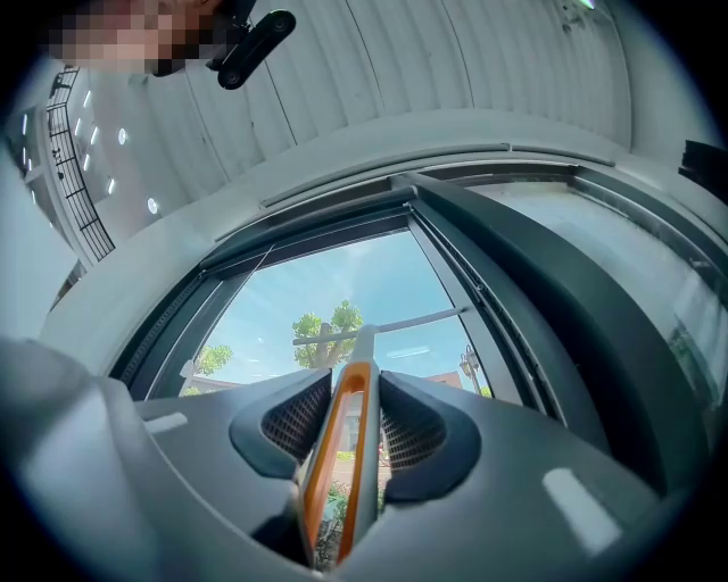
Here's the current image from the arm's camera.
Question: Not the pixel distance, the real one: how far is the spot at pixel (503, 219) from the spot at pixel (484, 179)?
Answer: Approximately 113.2 cm

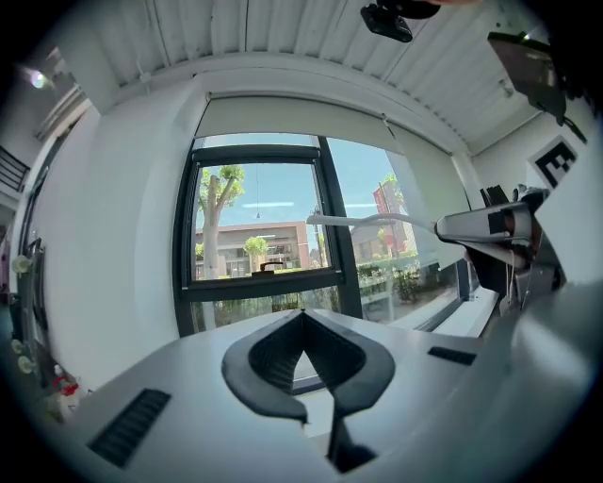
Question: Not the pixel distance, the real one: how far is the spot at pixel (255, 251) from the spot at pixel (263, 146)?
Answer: Approximately 67.6 cm

